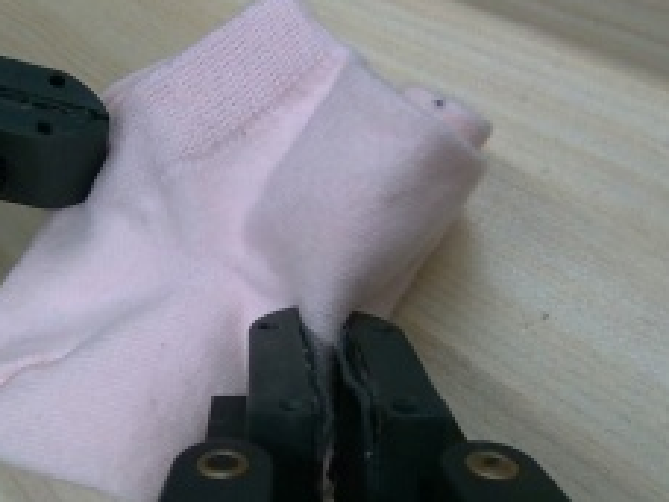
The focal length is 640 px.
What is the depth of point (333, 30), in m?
0.150
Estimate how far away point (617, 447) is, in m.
0.100
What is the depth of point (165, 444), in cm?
8.9
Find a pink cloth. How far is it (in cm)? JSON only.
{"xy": [291, 174], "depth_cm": 9.1}
